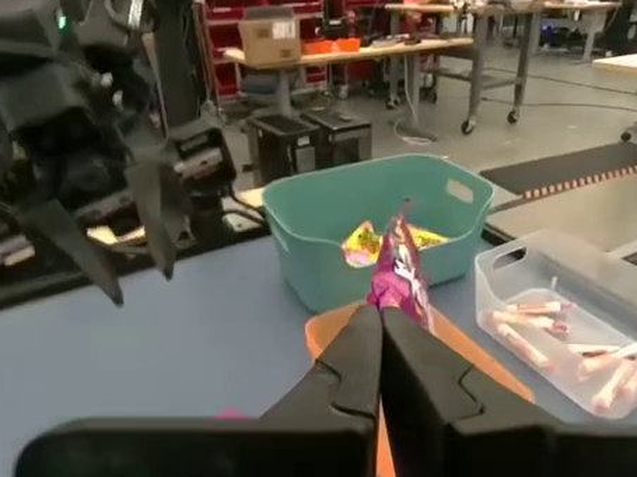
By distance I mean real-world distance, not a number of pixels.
### How much distance lies between the point at (472, 358) and the point at (314, 158), point to point? Tell me briefly.
Around 213.9cm, point to point.

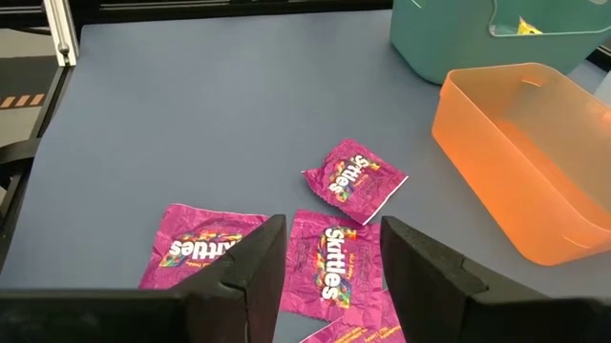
### How much distance lies between the point at (252, 56) and the point at (483, 211), point to point? Tell me briefly.
Around 32.4cm, point to point.

